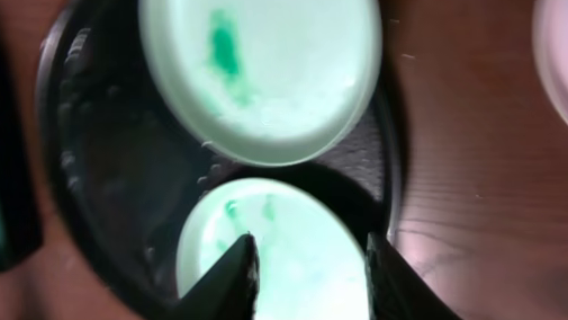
- Does the left half of the photo contain more or less of the black tray @ (97, 156) than the right half? Format: JSON
- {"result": "more"}
- I want a half-size crop that includes the part of the black tray @ (97, 156). Which half do I discard, right or left? Format: JSON
- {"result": "right"}
